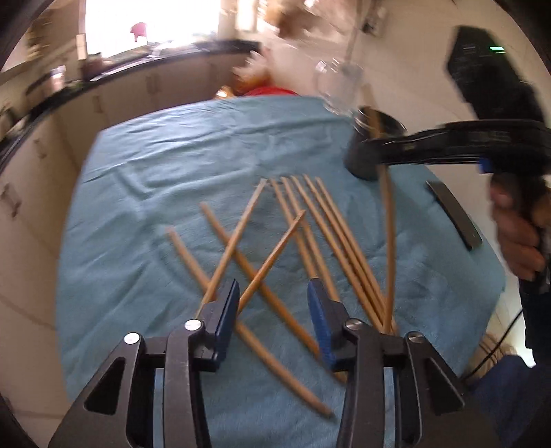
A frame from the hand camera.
closer one? the spot at pixel (209,67) / the spot at pixel (203,155) Between the spot at pixel (203,155) and the spot at pixel (209,67), the nearer to the camera turns out to be the spot at pixel (203,155).
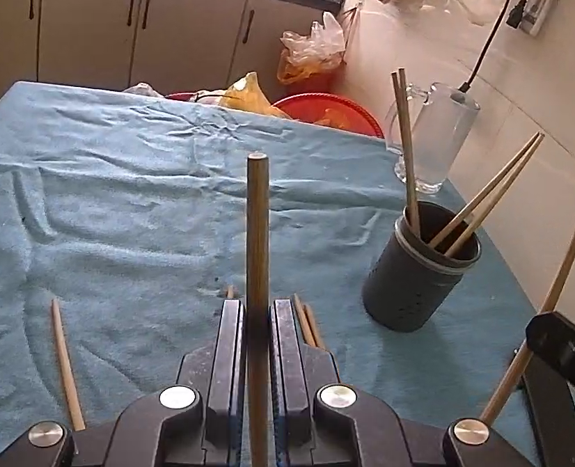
closer one? the spot at pixel (386,312) / the spot at pixel (172,77) Between the spot at pixel (172,77) and the spot at pixel (386,312), the nearer to the camera turns out to be the spot at pixel (386,312).
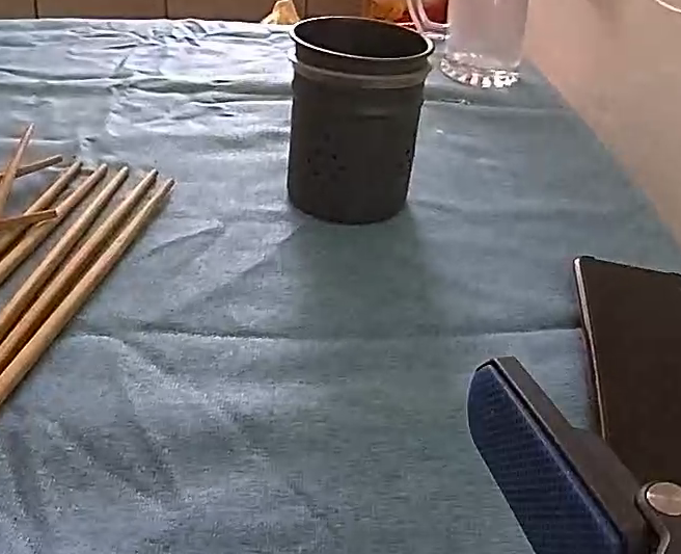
closer one? the spot at pixel (282,543) / the spot at pixel (432,121) Between the spot at pixel (432,121) and the spot at pixel (282,543), the nearer to the camera turns out to be the spot at pixel (282,543).
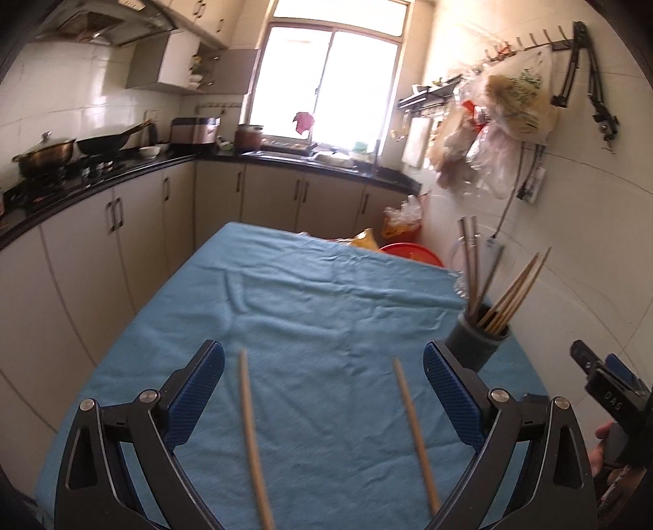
closer one? the spot at pixel (203,242) / the spot at pixel (114,271) Between the spot at pixel (114,271) and the spot at pixel (203,242), the nearer to the camera turns out to be the spot at pixel (114,271).
